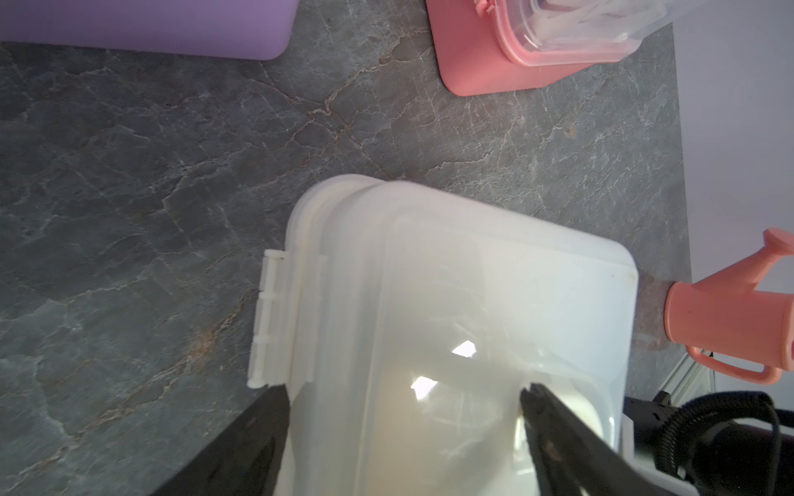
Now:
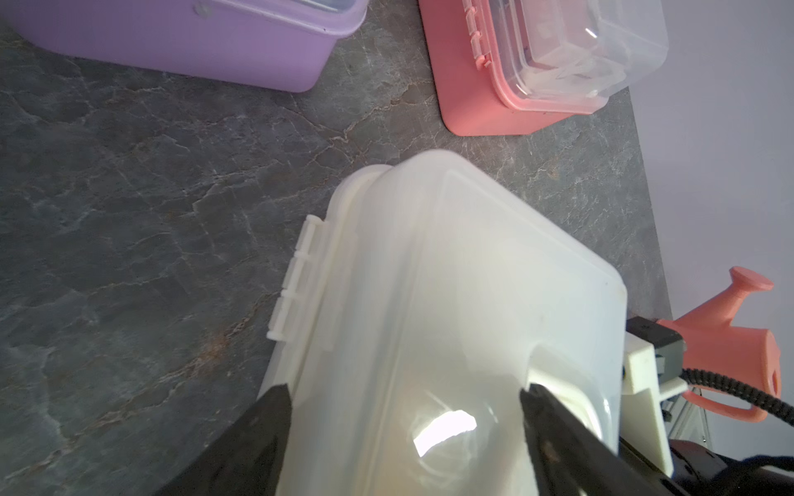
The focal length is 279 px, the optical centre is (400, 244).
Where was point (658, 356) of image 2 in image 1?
moved
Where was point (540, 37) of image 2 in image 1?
out of view
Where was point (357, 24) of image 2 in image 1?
out of view
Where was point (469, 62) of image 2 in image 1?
[469, 6]
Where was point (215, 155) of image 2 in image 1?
[180, 143]
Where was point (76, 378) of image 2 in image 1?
[70, 382]
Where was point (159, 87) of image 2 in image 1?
[104, 67]
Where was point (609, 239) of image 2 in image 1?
[630, 201]
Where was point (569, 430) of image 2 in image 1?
on the gripper
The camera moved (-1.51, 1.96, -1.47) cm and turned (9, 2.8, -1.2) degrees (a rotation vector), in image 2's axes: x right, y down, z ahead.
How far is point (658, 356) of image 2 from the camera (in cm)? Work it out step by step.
In image 1: it moved, so can't triangulate
Estimated depth ≈ 16.4 cm
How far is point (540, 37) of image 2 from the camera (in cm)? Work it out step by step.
In image 1: out of view, so can't triangulate
Estimated depth ≈ 18.6 cm
